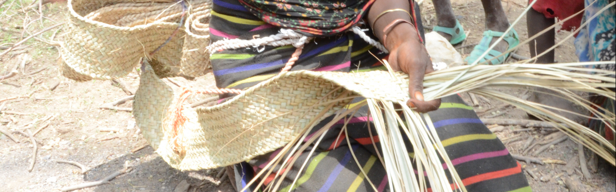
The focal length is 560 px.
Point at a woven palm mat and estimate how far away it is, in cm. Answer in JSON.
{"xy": [255, 113], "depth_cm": 87.1}
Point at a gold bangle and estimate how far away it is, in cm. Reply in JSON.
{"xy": [387, 12], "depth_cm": 98.1}
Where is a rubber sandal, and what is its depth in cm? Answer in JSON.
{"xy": [493, 52], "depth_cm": 162.9}
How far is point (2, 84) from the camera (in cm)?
161.8
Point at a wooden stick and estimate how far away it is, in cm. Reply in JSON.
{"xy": [520, 123], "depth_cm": 144.9}
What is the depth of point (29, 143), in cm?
139.1
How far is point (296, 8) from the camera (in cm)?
96.0
